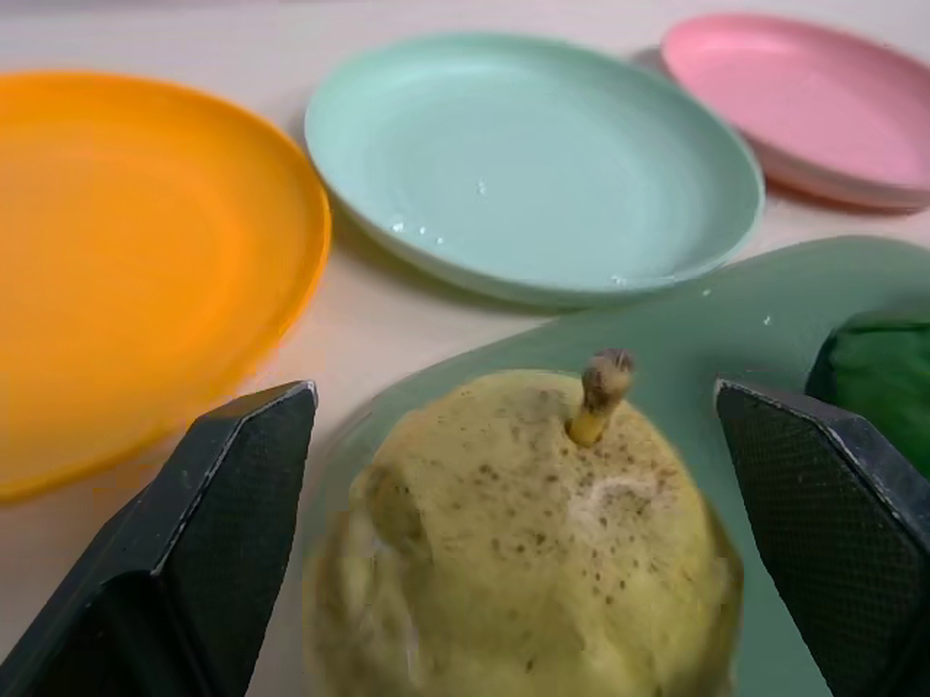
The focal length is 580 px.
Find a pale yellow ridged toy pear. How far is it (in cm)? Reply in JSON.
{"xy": [528, 545], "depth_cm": 7.5}
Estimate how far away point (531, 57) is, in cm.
30.3
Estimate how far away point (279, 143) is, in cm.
23.2
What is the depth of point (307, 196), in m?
0.22
